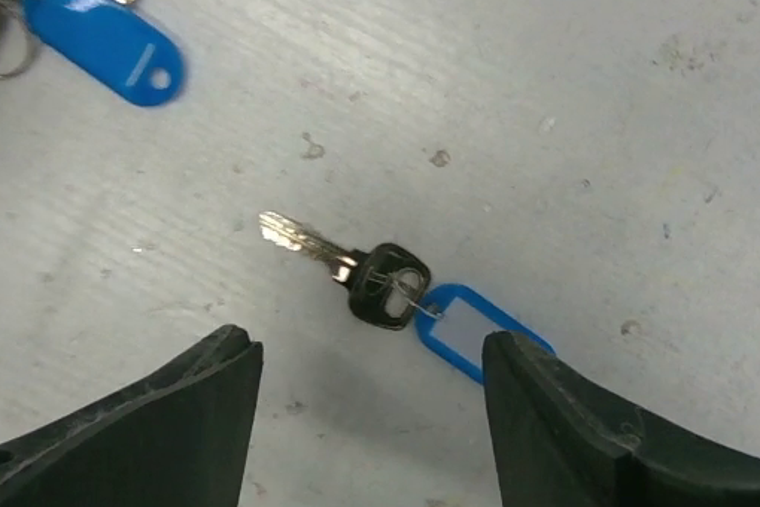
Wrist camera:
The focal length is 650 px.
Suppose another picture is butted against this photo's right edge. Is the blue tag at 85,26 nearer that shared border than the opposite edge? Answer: no
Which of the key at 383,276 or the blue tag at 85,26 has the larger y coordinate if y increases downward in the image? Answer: the key
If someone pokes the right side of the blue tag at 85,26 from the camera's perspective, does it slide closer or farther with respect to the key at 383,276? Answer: farther
